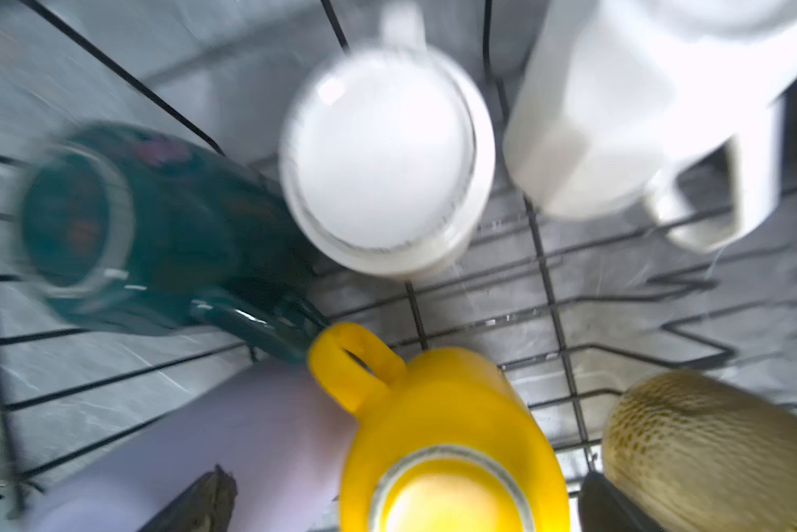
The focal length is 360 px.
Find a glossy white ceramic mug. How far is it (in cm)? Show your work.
Pixel: (387, 151)
Edges: (309, 238), (473, 83)
Span in the image = √((473 − 309)² + (238 − 83)²) = 226 px
True span ≈ 8.4 cm
Depth = focal length × true span ÷ span in the image = 360 × 8.4 ÷ 226 = 13.4 cm
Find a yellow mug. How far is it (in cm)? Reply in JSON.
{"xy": [454, 509], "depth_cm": 11.1}
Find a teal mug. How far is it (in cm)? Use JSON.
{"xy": [159, 240], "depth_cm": 11.6}
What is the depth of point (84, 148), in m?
0.117
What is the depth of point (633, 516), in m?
0.073
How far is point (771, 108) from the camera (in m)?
0.116
